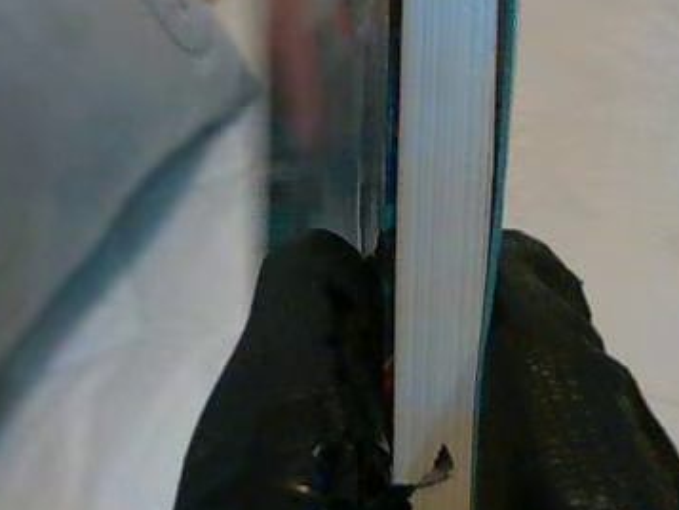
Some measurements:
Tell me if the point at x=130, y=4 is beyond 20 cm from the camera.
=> Yes.
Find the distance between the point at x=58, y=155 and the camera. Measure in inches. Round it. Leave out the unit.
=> 13
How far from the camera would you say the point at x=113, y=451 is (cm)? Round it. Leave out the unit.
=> 32
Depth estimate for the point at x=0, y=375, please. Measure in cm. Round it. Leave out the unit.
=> 33
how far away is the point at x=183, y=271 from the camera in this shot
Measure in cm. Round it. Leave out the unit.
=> 39
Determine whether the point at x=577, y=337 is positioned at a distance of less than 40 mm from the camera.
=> No.
